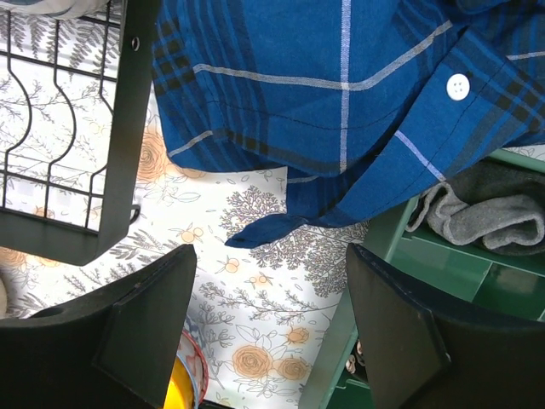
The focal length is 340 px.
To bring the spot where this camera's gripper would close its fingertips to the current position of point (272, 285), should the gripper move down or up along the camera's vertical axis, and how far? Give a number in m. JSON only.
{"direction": "down", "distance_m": 0.051}

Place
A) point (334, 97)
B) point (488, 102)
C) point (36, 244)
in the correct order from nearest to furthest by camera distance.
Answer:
point (334, 97), point (488, 102), point (36, 244)

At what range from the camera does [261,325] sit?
317mm

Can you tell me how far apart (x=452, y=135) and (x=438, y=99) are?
0.02 metres

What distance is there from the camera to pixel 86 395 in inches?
2.64

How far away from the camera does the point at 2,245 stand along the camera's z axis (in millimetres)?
232

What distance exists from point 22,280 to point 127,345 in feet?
1.06

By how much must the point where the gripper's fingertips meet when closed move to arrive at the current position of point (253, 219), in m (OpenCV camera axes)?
(-0.015, -0.010, 0.138)

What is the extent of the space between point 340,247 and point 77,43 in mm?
267

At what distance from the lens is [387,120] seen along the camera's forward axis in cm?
15.2

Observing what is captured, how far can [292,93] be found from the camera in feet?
0.49

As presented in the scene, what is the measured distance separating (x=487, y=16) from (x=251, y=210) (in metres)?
0.21

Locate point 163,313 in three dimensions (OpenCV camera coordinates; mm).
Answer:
(-35, 34, 106)

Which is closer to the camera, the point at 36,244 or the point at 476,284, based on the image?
the point at 36,244

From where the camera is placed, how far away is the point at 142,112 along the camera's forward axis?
24.0 centimetres

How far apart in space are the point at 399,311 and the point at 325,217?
0.257 ft

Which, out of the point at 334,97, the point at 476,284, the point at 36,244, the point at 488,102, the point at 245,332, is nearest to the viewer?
the point at 334,97

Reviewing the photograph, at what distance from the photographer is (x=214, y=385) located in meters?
0.34

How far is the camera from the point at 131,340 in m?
0.08

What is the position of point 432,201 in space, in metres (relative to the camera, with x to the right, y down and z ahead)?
(0.099, -0.004, 0.207)

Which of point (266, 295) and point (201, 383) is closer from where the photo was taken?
point (201, 383)

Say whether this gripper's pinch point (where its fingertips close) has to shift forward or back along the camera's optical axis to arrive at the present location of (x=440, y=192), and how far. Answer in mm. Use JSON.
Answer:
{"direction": "forward", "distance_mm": 53}

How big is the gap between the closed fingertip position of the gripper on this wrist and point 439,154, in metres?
0.10

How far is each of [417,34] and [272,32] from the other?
0.07 metres

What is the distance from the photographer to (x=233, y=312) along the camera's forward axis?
315 millimetres

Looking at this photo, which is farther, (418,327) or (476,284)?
(476,284)

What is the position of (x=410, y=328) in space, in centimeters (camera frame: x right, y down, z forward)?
(3.3, 2.9, 7.9)
